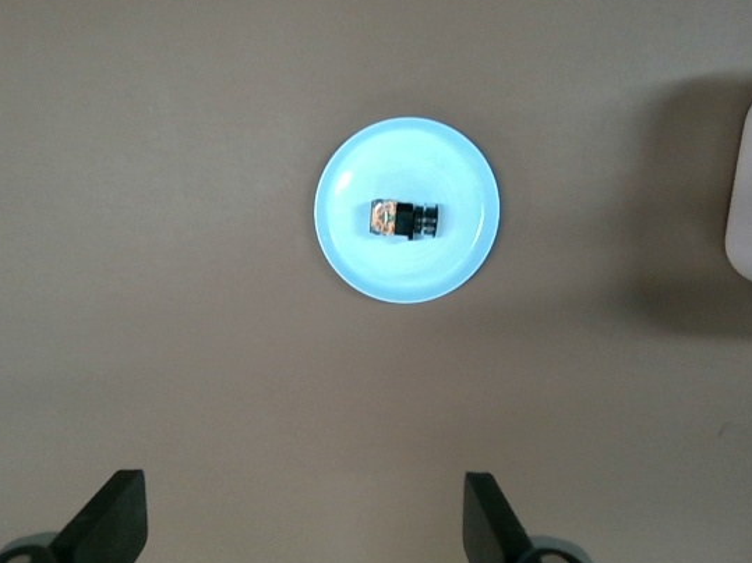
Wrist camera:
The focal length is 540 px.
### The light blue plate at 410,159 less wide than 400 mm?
yes

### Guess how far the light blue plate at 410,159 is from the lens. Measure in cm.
54.6 cm

